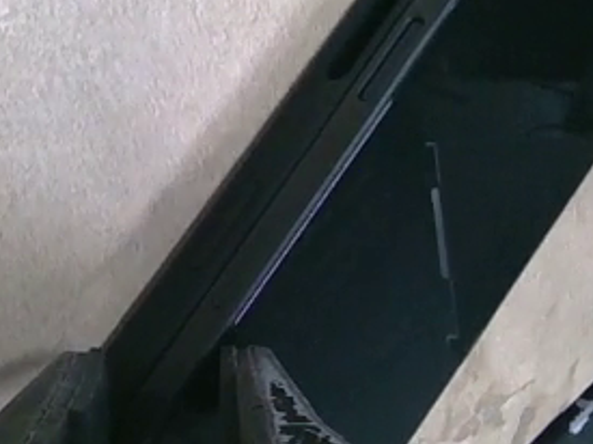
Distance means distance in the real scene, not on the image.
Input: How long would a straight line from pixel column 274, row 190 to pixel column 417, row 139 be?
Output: approx. 29 millimetres
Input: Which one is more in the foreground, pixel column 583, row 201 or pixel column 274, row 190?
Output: pixel column 274, row 190
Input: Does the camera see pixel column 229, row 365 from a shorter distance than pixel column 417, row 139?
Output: yes
